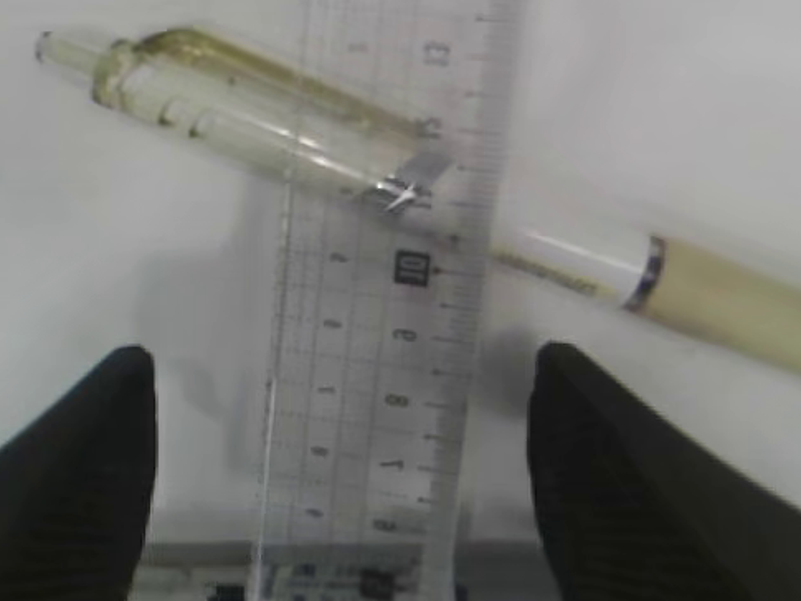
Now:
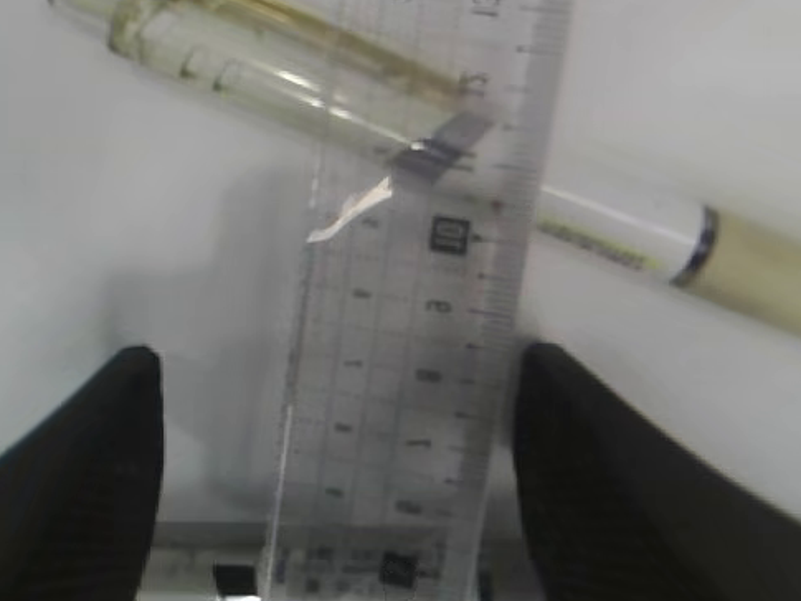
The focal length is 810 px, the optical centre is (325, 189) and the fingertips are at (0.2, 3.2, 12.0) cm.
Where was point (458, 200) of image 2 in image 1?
[419, 236]
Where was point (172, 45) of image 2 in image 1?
[151, 96]
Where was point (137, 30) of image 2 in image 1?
[118, 83]
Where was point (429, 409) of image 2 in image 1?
[399, 432]
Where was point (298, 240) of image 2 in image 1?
[272, 274]
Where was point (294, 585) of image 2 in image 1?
out of view
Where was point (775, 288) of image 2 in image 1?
[720, 310]
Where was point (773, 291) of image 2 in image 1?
[719, 314]
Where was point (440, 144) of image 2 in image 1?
[400, 183]
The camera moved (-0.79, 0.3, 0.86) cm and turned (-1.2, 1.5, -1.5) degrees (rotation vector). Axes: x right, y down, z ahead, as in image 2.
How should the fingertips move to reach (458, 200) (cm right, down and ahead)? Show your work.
Same point in image 1: (419, 236)
Lens distortion: small
Without the rotation = (419, 236) rotated by (1.2, -1.5, 1.5) degrees = (396, 221)
Shift in x = 396 − 458 = -62 px
Pixels from centre = 396 − 325 = 71 px
Depth = (focal length × move right − pixels from centre × move ahead) / shift = (810 × (-0.79) − 71 × 0.86) / (-62) = (-639.9 − 61.06) / (-62) = -700.96 / (-62) = 11.3 cm
Right of the camera = (x − centre x) × depth / focal length = (458 − 325) × 11.3 / 810 = 1.9 cm
Down from the camera = (y − centre y) × depth / focal length = (200 − 189) × 11.3 / 810 = 0.2 cm
Offset = (right, down, depth) − fingertips = (1.9, 0.2, 11.3) − (0.2, 3.2, 12.0) = (1.7, -3.0, -0.7) cm
Between the fingers? no
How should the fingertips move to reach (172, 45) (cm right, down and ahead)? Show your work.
Same point in image 1: (151, 96)
Lens distortion: small
Without the rotation = (151, 96) rotated by (1.2, -1.5, 1.5) degrees = (131, 73)
Shift in x = 131 − 172 = -41 px
Pixels from centre = 131 − 325 = -194 px
Depth = (focal length × move right − pixels from centre × move ahead) / shift = (810 × (-0.79) − (-194) × 0.86) / (-41) = (-639.9 − (-166.84)) / (-41) = -473.06 / (-41) = 11.5 cm
Right of the camera = (x − centre x) × depth / focal length = (172 − 325) × 11.5 / 810 = -2.2 cm
Down from the camera = (y − centre y) × depth / focal length = (45 − 189) × 11.5 / 810 = -2.0 cm
Offset = (right, down, depth) − fingertips = (-2.2, -2.0, 11.5) − (0.2, 3.2, 12.0) = (-2.4, -5.2, -0.5) cm
Between the fingers? no
